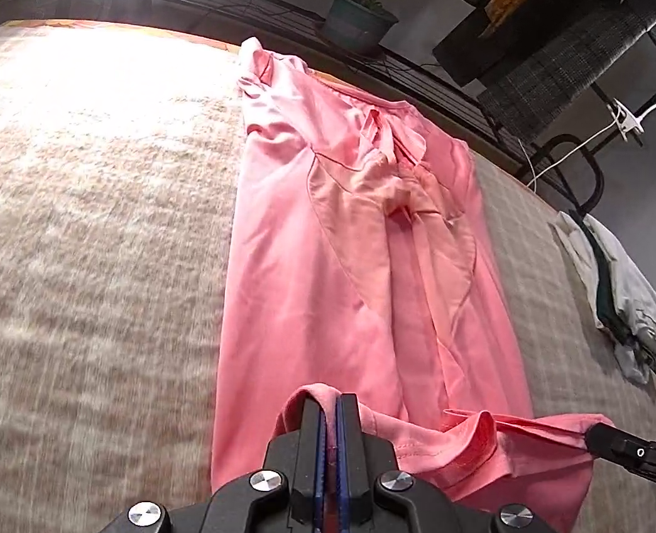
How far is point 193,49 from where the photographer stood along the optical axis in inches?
13.68

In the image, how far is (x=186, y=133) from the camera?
0.886ft

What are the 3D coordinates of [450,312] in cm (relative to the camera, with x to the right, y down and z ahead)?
(9.0, 3.2, 27.2)

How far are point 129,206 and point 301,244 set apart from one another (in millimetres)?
112

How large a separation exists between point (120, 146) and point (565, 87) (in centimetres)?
77.9

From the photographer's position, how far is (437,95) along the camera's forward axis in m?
0.94

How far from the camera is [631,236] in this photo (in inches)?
44.74

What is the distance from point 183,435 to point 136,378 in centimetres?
3.6

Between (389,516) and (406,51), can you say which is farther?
(406,51)

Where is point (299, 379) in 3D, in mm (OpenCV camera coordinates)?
(-14, 57, 188)

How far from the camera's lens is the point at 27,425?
4.88 inches

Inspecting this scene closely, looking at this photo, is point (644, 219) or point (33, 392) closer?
point (33, 392)

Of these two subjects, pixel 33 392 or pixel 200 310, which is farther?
pixel 200 310

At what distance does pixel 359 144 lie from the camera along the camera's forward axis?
33.1 centimetres

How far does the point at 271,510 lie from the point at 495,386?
0.22 meters

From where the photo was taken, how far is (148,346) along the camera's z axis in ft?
0.57

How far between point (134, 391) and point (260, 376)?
0.06 m

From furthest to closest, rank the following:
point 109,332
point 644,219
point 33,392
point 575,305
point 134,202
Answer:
point 644,219
point 575,305
point 134,202
point 109,332
point 33,392

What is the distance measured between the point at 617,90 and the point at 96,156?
1.61 meters

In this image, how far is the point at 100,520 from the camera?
0.385 feet

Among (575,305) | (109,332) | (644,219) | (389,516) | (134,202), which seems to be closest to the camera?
(389,516)

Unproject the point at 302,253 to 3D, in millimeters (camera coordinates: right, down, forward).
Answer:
(-15, -8, 234)

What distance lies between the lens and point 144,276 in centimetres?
19.4
